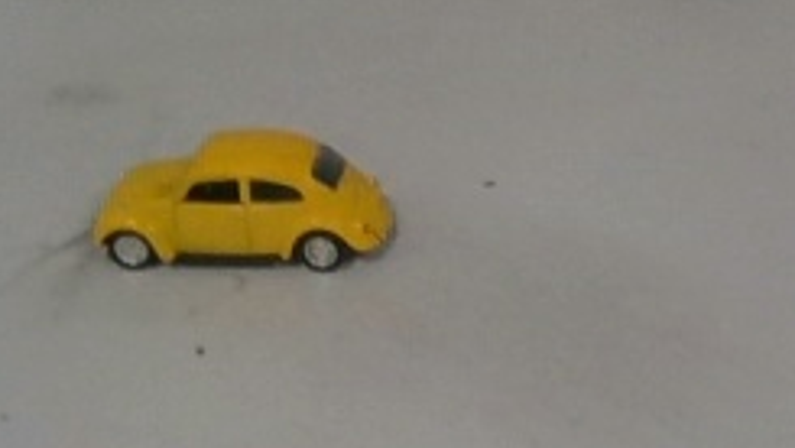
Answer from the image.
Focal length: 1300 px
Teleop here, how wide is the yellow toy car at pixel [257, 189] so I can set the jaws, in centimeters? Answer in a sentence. A gripper closing on the yellow toy car at pixel [257, 189] needs an opening of about 5.5cm.
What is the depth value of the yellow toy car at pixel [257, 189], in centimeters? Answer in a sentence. The distance between the lens and the yellow toy car at pixel [257, 189] is 53.4cm.
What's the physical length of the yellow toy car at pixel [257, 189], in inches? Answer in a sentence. The object referred to as the yellow toy car at pixel [257, 189] is roughly 4.6in long.
